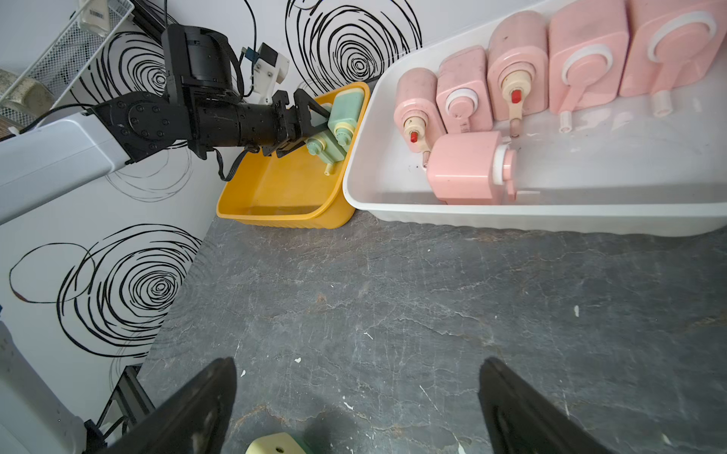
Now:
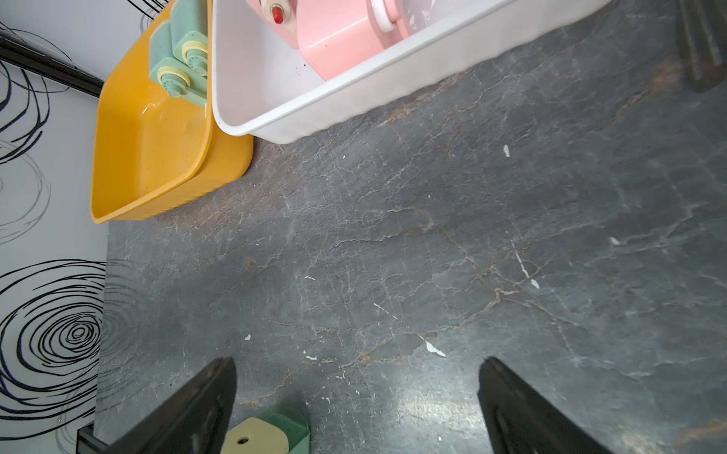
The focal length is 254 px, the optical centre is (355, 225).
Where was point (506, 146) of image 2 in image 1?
[577, 307]
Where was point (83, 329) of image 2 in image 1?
[164, 286]
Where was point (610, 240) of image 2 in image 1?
[662, 436]
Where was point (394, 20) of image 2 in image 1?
[506, 180]
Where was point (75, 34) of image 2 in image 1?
hidden
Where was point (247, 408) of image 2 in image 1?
[276, 422]
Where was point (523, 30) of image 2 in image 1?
[613, 228]
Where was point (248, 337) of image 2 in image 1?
[298, 360]
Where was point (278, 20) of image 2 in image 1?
[413, 140]
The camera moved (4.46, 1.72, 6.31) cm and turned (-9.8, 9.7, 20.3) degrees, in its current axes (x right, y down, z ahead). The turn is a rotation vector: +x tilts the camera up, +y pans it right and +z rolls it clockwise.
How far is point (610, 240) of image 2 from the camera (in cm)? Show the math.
Same point in image 1: (662, 436)
Lens distortion: small, but non-square pixels can throw off triangulation
Depth ≈ 15.4 cm
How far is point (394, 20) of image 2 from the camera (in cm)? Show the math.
Same point in image 1: (506, 180)
Lens distortion: small, but non-square pixels can throw off triangulation
Depth ≈ 18.4 cm
